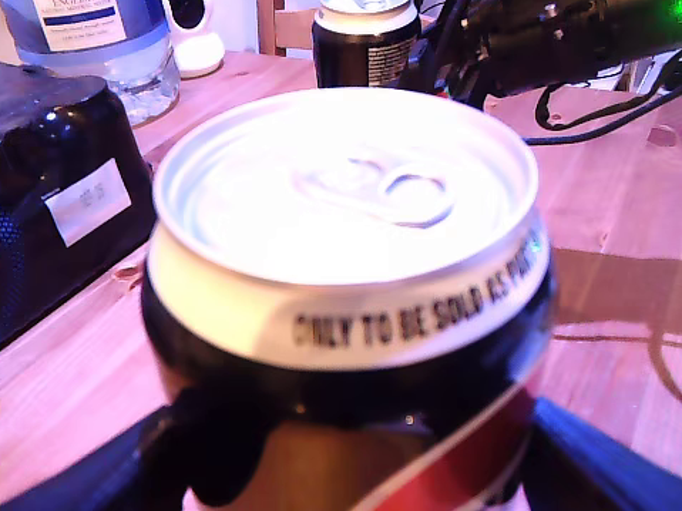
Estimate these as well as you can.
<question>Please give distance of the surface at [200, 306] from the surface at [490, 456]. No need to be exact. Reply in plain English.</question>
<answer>Somewhere around 5 centimetres.</answer>
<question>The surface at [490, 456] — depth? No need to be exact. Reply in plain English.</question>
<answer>9 centimetres.</answer>
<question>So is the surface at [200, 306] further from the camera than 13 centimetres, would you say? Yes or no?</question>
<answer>no</answer>
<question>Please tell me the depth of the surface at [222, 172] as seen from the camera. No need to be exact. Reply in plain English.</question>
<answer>The surface at [222, 172] sits about 10 centimetres away.</answer>
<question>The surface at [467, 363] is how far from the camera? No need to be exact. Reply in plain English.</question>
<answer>It's about 8 centimetres away.</answer>
